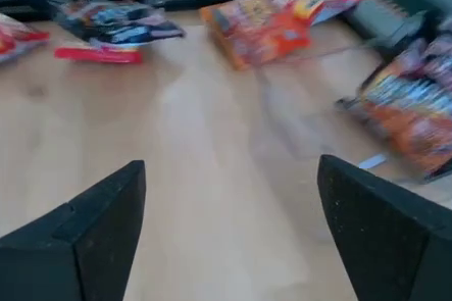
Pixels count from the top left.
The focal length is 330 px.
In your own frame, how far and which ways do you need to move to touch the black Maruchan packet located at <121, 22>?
10.4 cm left, 2.7 cm up and 34.4 cm forward from the fingertips.
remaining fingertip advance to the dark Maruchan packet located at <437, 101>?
Around 21.0 cm forward.
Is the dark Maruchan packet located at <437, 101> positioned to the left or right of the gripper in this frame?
Should be right.
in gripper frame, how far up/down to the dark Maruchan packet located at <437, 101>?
In the gripper's frame, the vertical correction needed to align with the dark Maruchan packet located at <437, 101> is 3.6 cm down.
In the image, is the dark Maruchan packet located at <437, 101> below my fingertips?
No.
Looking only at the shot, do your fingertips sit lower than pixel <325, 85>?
Yes.
